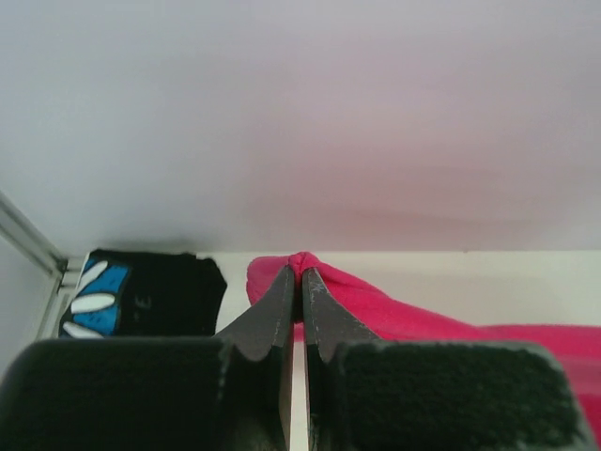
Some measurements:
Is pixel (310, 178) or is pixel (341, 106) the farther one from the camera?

pixel (310, 178)

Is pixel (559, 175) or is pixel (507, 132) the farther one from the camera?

pixel (559, 175)

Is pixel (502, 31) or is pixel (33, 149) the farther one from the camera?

pixel (33, 149)

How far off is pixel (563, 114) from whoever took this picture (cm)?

about 42.2 cm

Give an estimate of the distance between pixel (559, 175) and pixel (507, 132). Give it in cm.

about 13.8 cm

